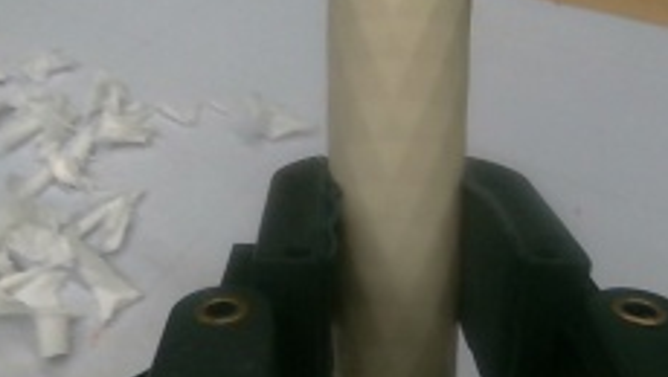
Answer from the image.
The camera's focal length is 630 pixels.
[request] Let me know the depth of the point at (262,305).
a) 50 millimetres
b) 74 millimetres
[reply] b)
[request] Distance from the point at (262,305) to the point at (146,18)?
a) 769 millimetres
b) 353 millimetres
c) 521 millimetres
d) 239 millimetres
[reply] b)
[request] dist the point at (361,143) to the point at (303,352)?
a) 31 millimetres
b) 16 millimetres
c) 59 millimetres
d) 8 millimetres
[reply] a)
[request] Report the point-to-point distance between the point at (373,181) and the point at (469,227).
[reply] 16 millimetres
[request] If you measured from the camera, would the point at (210,143) or the point at (303,352) be closer?
a) the point at (303,352)
b) the point at (210,143)
[reply] a)
[request] Please tell me the depth of the point at (469,227) as seen from the camera.
a) 677 millimetres
b) 349 millimetres
c) 180 millimetres
d) 93 millimetres
[reply] d)
[request] Between the point at (373,181) and the point at (146,18), which is nearer the lens?
a) the point at (373,181)
b) the point at (146,18)
[reply] a)
